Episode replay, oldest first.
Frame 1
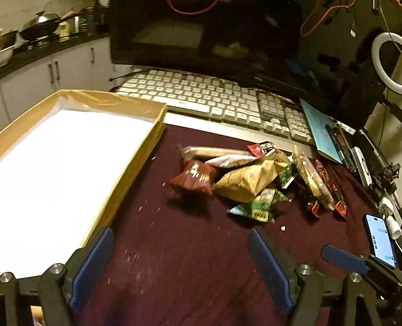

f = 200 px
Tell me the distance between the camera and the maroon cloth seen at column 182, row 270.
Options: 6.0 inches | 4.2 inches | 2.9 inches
6.0 inches
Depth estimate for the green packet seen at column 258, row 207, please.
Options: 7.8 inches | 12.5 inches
7.8 inches
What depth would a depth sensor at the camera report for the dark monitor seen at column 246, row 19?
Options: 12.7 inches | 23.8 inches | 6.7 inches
12.7 inches
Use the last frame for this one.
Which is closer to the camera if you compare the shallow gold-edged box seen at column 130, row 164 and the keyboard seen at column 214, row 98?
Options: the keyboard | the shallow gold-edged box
the shallow gold-edged box
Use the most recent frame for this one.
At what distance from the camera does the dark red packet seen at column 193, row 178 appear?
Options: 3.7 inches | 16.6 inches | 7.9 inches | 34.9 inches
7.9 inches
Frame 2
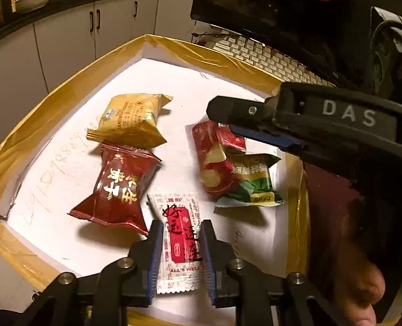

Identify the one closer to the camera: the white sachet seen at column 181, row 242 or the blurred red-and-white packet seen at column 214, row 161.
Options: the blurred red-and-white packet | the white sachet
the white sachet
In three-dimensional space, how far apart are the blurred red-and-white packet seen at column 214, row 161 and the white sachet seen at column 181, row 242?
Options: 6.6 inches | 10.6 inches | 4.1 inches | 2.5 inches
2.5 inches
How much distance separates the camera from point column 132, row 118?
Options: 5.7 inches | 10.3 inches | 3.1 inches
5.7 inches
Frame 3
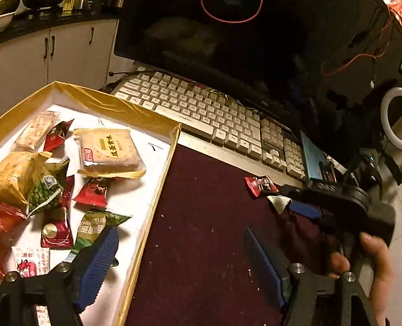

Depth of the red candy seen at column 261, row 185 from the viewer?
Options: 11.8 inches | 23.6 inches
11.8 inches
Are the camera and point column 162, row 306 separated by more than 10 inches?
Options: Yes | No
No
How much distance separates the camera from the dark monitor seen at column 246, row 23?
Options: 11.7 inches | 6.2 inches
11.7 inches
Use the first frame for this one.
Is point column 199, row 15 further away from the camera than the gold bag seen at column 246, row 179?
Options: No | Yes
Yes
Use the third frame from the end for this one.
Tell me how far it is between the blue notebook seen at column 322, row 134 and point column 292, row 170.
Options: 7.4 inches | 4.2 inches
7.4 inches
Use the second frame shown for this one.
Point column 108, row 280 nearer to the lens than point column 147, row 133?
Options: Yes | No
Yes
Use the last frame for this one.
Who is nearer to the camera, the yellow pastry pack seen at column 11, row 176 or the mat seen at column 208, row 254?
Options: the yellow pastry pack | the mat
the yellow pastry pack
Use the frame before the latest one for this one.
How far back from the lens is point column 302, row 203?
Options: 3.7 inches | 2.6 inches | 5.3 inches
5.3 inches
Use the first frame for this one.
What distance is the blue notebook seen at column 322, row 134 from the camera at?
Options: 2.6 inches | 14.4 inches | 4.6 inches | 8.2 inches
14.4 inches
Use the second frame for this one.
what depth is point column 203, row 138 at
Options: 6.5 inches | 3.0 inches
6.5 inches
